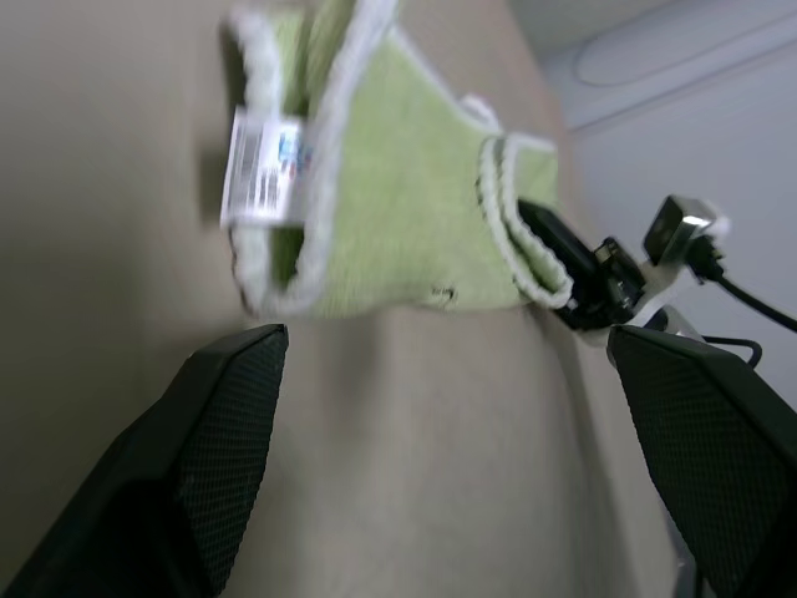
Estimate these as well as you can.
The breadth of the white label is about 19 millimeters.
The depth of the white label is 127 millimeters.
